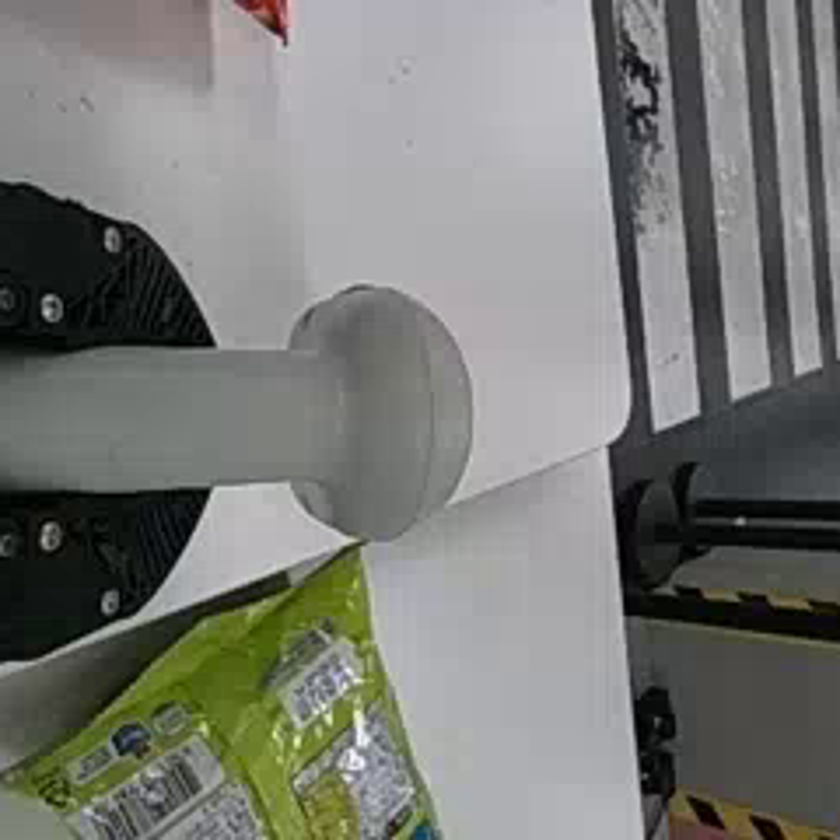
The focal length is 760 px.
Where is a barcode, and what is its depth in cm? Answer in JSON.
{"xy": [320, 687], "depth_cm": 32.5}
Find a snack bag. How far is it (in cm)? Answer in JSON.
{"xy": [246, 747], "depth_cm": 29.0}
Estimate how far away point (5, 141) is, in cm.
22.9
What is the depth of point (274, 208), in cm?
30.7
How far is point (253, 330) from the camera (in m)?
0.299
